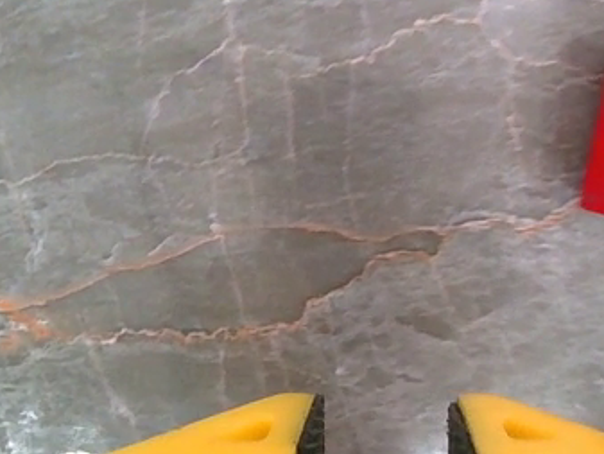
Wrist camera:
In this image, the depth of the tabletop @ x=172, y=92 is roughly 4.6 inches.
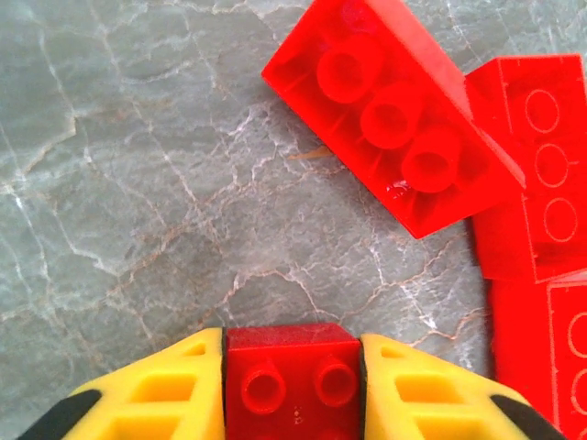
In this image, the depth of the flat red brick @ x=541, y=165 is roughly 4.1 inches.
